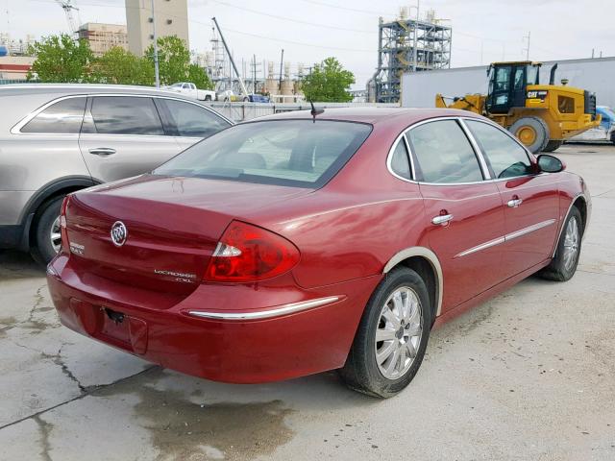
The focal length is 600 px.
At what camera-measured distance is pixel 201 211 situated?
259cm

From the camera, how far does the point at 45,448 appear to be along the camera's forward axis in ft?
8.93

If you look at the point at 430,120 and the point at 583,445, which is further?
the point at 430,120

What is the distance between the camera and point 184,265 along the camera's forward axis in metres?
2.56

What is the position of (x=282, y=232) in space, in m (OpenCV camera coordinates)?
(-0.10, 0.01, 2.54)

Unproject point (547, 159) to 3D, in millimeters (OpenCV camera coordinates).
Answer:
(1859, -548, 4684)

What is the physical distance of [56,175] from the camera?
530 cm

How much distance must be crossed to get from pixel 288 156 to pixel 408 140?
2.27 feet

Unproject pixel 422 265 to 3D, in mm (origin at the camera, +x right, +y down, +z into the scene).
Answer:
(635, 194, 3340)

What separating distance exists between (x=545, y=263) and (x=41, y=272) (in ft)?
14.7

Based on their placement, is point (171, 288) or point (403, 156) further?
point (403, 156)

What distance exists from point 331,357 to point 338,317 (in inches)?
7.8

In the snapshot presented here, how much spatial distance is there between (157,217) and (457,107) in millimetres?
19548

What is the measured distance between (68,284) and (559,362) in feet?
9.27

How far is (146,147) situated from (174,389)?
3.29 metres

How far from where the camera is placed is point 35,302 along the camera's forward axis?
4.76 meters

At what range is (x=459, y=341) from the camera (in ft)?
13.0

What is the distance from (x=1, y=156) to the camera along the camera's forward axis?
4.96m

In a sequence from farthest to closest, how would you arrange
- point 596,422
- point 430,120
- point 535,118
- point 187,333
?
point 535,118
point 430,120
point 596,422
point 187,333

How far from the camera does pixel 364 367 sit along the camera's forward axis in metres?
2.95

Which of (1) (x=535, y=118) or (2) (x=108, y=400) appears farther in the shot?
(1) (x=535, y=118)

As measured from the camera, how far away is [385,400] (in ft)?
10.4

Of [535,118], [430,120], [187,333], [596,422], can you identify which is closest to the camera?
[187,333]
